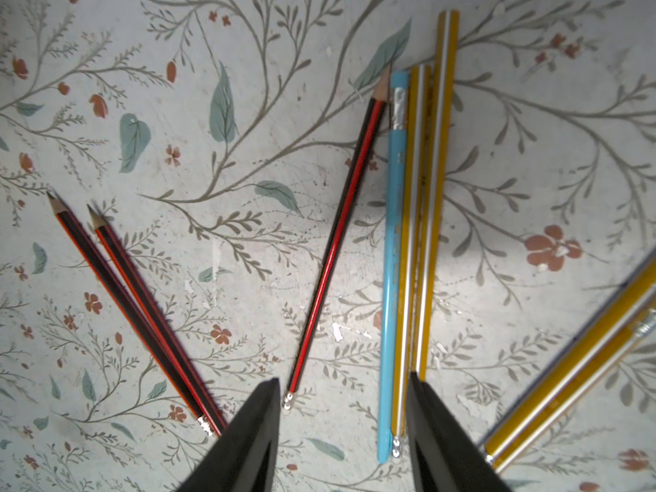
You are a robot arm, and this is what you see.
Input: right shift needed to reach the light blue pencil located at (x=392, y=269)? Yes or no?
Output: Yes
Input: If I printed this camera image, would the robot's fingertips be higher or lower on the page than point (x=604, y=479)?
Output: Higher
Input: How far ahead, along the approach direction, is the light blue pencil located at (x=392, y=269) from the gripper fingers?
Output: 0.050 m
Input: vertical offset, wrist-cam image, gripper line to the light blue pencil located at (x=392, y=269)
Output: Up: 0.013 m
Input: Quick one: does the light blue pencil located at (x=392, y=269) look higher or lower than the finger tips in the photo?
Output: Higher
